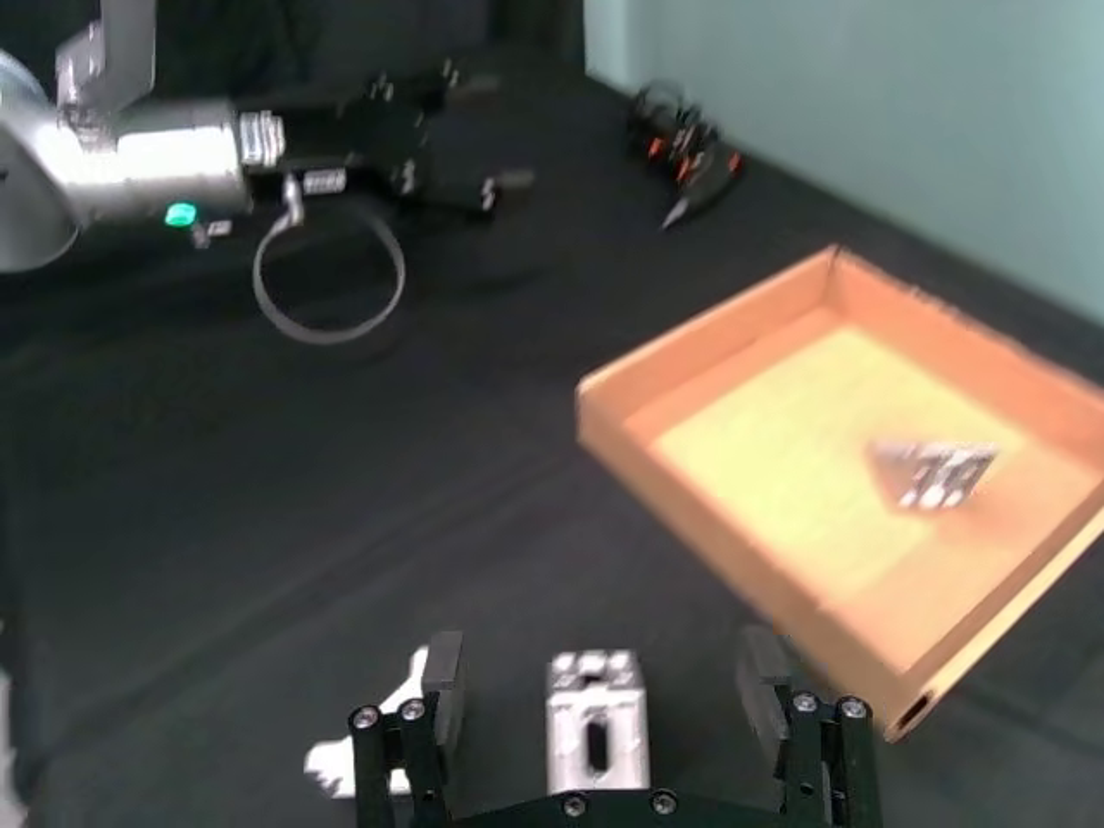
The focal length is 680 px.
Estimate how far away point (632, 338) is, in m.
0.43
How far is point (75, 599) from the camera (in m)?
0.31
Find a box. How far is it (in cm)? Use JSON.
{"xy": [737, 423], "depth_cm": 37.2}
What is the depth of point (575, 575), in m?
0.31
